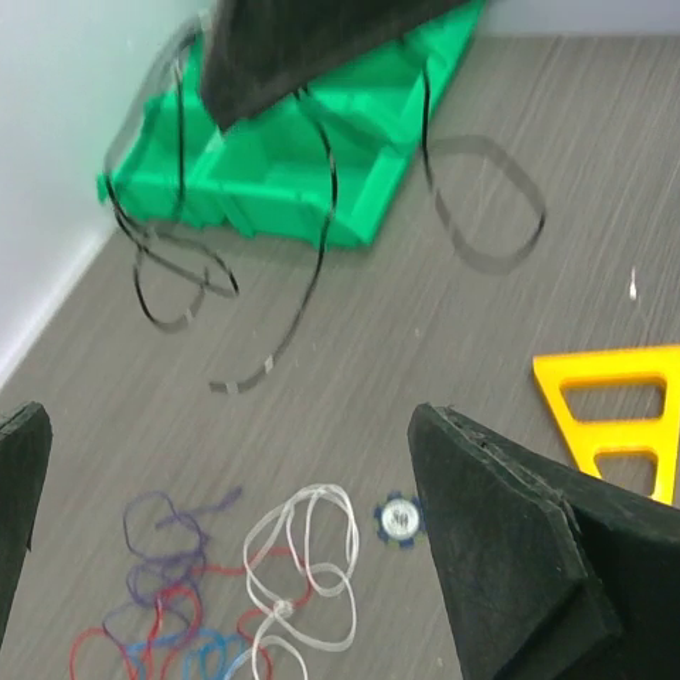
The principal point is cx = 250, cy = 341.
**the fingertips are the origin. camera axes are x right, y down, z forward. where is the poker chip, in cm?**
11.1, 11.0, 29.7

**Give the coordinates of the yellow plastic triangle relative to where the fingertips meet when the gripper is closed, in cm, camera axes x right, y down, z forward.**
27.6, -0.2, 27.0

